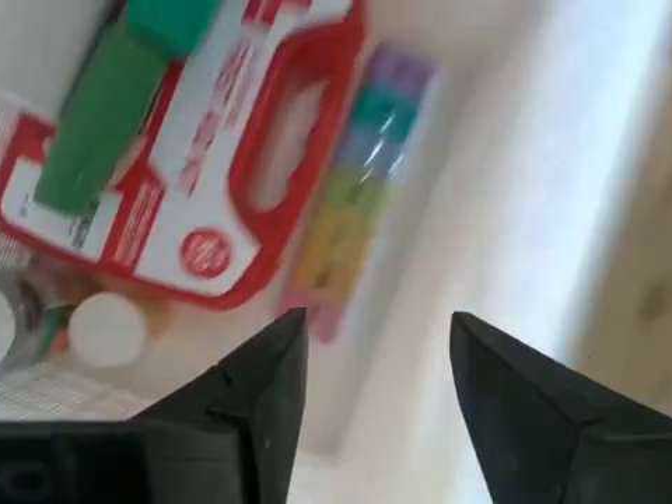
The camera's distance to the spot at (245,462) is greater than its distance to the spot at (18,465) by 2.4 cm.
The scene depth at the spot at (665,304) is 36.1 cm.
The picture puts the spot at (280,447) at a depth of 7.9 cm.
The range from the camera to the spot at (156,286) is 26.0 cm.
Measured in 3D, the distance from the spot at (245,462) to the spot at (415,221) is 29.4 cm.
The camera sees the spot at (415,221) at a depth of 34.0 cm.
